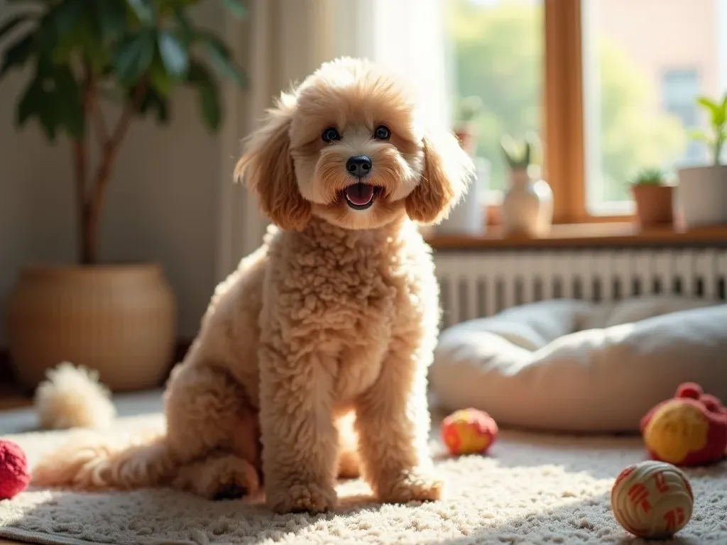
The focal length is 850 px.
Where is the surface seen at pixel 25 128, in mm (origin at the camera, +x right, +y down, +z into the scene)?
(-1559, -663, 3906)

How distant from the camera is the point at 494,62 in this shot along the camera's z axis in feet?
11.8

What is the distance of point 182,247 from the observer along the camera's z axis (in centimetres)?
393

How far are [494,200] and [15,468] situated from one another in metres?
2.38

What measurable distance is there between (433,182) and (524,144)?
1.62 metres

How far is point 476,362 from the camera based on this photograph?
95.7 inches

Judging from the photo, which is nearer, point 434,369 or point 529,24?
point 434,369

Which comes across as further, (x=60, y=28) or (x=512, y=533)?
(x=60, y=28)

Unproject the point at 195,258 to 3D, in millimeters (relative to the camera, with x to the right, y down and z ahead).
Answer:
(-774, -64, 3906)

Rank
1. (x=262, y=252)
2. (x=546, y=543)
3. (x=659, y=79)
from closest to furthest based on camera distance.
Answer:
(x=546, y=543), (x=262, y=252), (x=659, y=79)

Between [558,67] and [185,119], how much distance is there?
1.68m

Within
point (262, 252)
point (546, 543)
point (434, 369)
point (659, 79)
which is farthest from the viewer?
point (659, 79)

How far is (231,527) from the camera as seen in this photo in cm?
152

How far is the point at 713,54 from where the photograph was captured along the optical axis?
329 centimetres

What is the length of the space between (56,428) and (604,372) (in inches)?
62.2

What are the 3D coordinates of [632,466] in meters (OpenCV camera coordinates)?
(0.46, 0.33, 1.45)

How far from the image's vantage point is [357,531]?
1493 millimetres

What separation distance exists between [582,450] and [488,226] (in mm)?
1562

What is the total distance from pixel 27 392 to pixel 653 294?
2.39 meters

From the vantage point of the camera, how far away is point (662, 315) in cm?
264

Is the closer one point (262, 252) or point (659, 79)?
point (262, 252)

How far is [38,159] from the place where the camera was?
13.0ft

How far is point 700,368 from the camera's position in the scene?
86.5 inches
